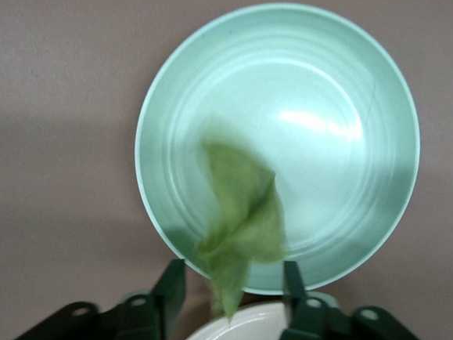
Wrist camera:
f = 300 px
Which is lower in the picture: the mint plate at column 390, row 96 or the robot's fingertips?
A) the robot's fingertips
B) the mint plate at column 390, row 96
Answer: A)
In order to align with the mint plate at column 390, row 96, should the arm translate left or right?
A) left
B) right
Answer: B)
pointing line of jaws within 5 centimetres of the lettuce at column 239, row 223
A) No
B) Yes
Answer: B)
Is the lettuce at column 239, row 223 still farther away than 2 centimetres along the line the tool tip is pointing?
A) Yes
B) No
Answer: A)
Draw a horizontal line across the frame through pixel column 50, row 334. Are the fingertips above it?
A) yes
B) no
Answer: A)
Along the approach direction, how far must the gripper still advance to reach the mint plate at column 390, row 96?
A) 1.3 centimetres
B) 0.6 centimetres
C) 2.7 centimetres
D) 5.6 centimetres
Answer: D)
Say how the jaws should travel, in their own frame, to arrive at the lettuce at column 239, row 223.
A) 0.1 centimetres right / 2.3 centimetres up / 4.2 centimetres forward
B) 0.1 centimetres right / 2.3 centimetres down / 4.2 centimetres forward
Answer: A)
